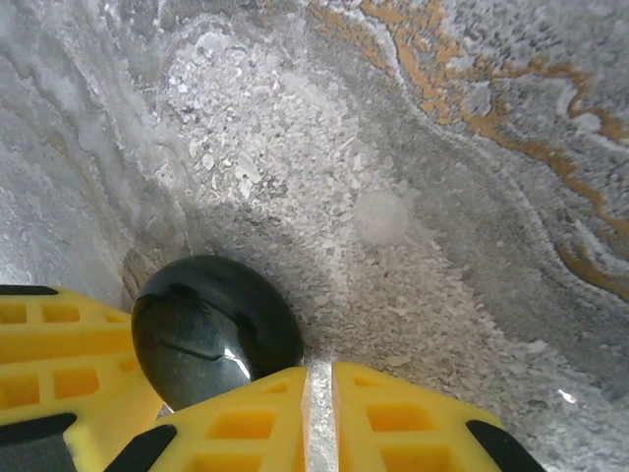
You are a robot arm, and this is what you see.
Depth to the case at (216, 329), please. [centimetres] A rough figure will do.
roughly 9 cm

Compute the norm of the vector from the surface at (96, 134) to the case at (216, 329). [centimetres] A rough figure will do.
roughly 8 cm

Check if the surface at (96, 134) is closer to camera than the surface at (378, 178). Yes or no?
no

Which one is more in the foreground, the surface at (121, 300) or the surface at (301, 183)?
the surface at (301, 183)

